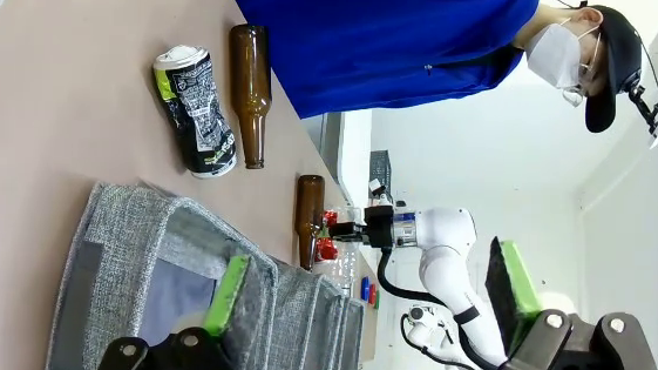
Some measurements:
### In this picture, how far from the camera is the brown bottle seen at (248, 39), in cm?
54 cm, roughly.

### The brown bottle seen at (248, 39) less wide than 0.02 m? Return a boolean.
False

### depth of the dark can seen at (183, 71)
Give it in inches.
It's about 15 in away.

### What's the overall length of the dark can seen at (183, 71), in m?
Roughly 0.14 m at its longest.

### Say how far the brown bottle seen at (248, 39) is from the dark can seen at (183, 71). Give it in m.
Around 0.18 m.

